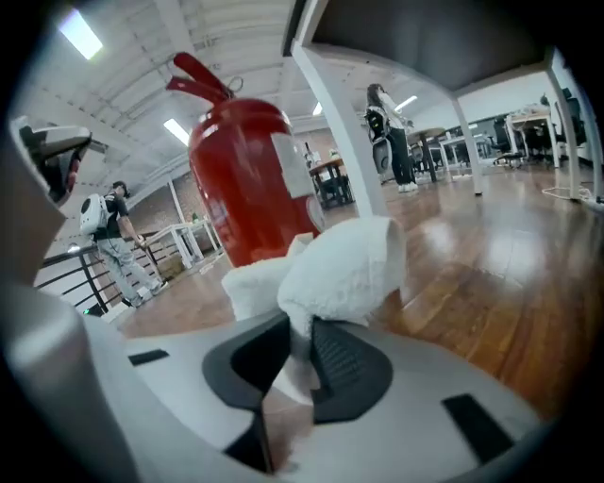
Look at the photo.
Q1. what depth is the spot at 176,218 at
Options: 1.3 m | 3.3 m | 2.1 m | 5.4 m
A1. 3.3 m

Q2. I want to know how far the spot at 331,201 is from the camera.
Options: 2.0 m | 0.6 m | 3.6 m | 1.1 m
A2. 3.6 m

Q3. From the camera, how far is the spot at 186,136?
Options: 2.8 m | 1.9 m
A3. 1.9 m

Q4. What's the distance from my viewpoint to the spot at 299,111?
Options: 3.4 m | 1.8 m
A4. 3.4 m

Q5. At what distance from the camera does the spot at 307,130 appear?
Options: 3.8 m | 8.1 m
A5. 3.8 m

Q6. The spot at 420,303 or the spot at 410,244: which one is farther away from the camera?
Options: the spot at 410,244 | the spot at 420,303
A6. the spot at 410,244

